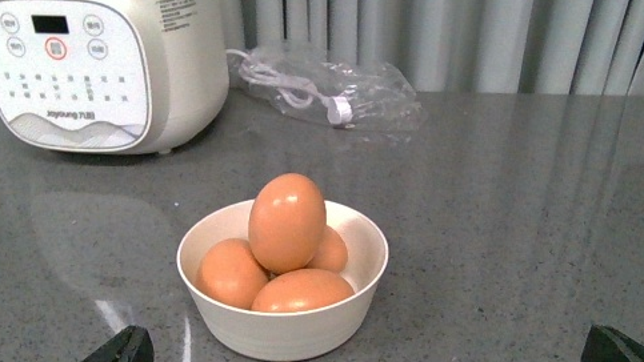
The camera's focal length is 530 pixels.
Q: Does the topmost egg at (288, 222) lie left or right of the jaws? Use a full sentence.
A: From the hand's current position, the topmost egg at (288, 222) is to the left.
Q: Which is closer to the gripper's jaws: the white bowl at (288, 328), or the big white cooker at (102, 56)? Use a full sentence.
A: Of the white bowl at (288, 328) and the big white cooker at (102, 56), the one closer to the gripper's fingertips is the white bowl.
Q: What's the approach-axis offset to the topmost egg at (288, 222) from the fingertips, in mm? Use a full sentence.
A: The topmost egg at (288, 222) lies ahead of the gripper tips, along the gripper axis, by 168 mm.
